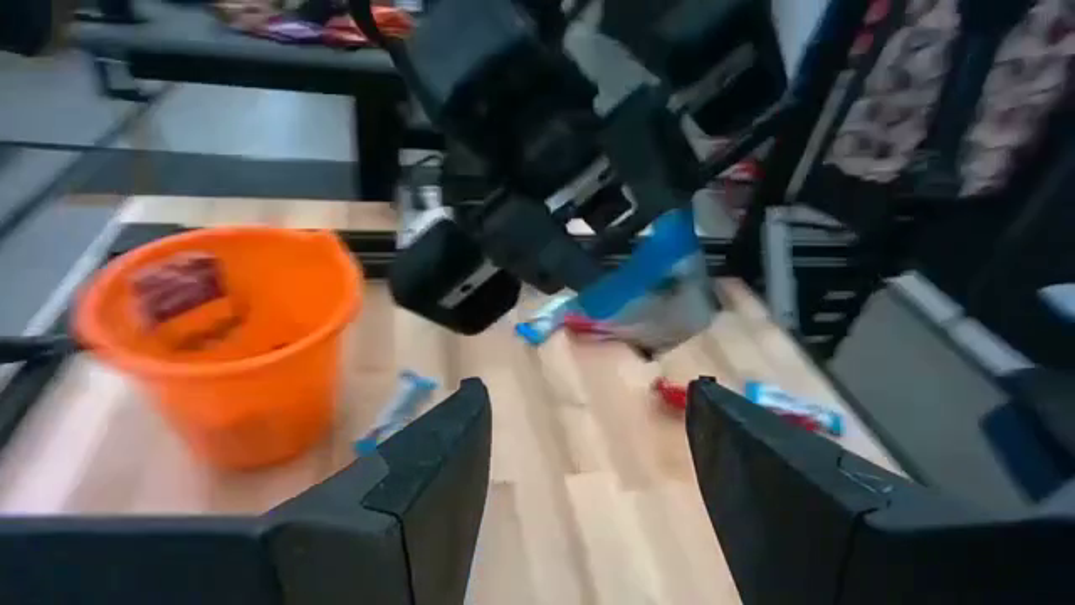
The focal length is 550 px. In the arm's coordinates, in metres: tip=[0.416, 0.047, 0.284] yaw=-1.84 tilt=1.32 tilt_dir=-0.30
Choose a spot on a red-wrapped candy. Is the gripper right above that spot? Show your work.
Red-wrapped candy: at (177, 288)
Spot straight below the gripper: below the image
Gap right in the image ≈ -0.265 m
Gap up in the image ≈ 0.263 m
Image right, in the arm's axes = (cos(yaw), sin(yaw)) = (cos(-1.84), sin(-1.84)) = (-0.266, -0.964)
Image up, in the arm's axes = (-sin(yaw), cos(yaw)) = (0.964, -0.266)
Move = gap right * image right + gap up * image up = -0.265 * (-0.266, -0.964) + 0.263 * (0.964, -0.266) = (0.324, 0.186) m
New position = tip + move = (0.416, 0.047) + (0.324, 0.186) = (0.740, 0.233) m
Distance to move = sqrt(0.324^2 + 0.186^2) = 0.374 m
Lined up (within 0.02 m)? 0.374 >= 0.02, so no
